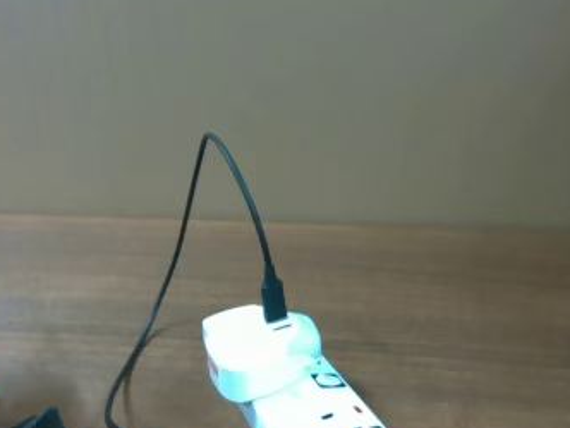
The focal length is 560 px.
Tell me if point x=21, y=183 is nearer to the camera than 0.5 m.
nope
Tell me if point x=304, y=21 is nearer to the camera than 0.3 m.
nope
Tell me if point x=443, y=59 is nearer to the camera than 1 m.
yep
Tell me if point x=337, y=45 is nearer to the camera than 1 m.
yep
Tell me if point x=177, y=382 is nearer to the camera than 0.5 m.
yep
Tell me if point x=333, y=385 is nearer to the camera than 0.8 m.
yep
